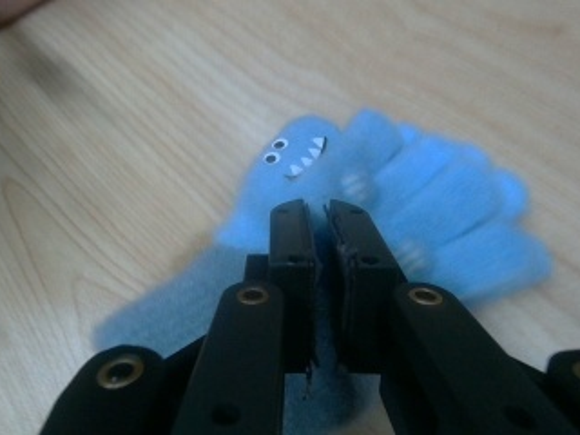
Question: distance from camera to the spot at pixel (464, 135)?
Answer: 16 cm

Question: Is the gloves @ (437, 209) less than 18 cm away from where the picture was taken? Yes or no?
Answer: yes

Question: How far away does the spot at pixel (106, 86) sit from the point where this was shot?
Answer: 18 cm

Question: What depth would a depth sensor at the camera report for the spot at pixel (575, 296)?
Answer: 13 cm

